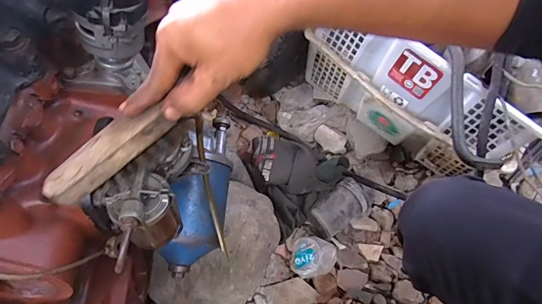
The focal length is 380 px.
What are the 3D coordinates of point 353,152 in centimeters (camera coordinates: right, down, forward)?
(19.6, 0.2, 90.8)

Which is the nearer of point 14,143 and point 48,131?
point 14,143

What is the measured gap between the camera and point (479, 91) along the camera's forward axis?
62.4cm

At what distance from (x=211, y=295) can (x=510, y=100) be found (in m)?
0.57

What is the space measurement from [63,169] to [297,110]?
2.354 ft

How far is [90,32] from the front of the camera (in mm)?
372

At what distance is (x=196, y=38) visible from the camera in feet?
0.85

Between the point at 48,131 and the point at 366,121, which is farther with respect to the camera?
the point at 366,121

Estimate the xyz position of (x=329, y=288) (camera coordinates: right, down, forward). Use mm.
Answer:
(114, 267, 746)

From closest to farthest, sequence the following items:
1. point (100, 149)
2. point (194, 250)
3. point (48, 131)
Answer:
point (100, 149)
point (48, 131)
point (194, 250)

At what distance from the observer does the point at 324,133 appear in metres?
0.91

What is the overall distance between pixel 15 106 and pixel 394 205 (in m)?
0.72

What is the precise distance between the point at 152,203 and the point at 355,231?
0.57 m

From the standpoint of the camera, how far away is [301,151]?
796 mm

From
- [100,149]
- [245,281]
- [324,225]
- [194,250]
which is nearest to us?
[100,149]

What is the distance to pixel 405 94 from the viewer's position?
2.413ft

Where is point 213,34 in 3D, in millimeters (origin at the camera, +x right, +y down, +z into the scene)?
(-38, -79, 258)

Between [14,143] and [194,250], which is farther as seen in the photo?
[194,250]

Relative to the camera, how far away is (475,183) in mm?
458

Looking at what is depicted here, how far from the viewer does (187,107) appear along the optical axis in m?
0.28

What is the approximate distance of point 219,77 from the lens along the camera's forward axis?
0.903 feet

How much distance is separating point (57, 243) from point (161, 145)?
0.441 ft

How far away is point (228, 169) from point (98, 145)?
0.810 ft
